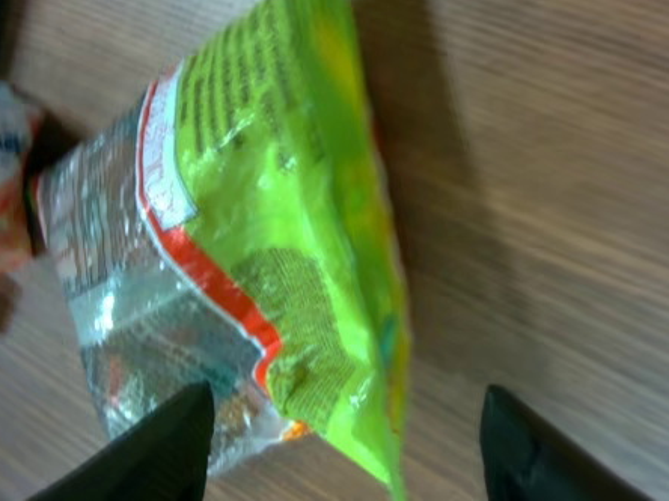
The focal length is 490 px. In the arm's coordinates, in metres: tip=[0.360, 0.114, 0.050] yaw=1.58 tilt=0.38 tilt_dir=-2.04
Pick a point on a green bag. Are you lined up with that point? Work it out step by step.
Green bag: at (276, 244)
Going straight down, the gripper lands at: (365, 375)
Error right in the picture: about -0.022 m
Error up in the picture: about 0.026 m
Picture right, in the arm's axes = (cos(yaw), sin(yaw)) = (cos(1.58), sin(1.58)) = (-0.009, 1.000)
Picture up, in the arm's axes = (-sin(yaw), cos(yaw)) = (-1.000, -0.009)
Move = error right * picture right + error up * picture up = -0.022 * (-0.009, 1.000) + 0.026 * (-1.000, -0.009) = (-0.026, -0.022) m
Goal = tip + move = (0.360, 0.114) + (-0.026, -0.022) = (0.334, 0.092) m
Length of the move = sqrt((-0.026)^2 + (-0.022)^2) = 0.034 m
Lined up (within 0.02 m)? 0.034 >= 0.02, so no
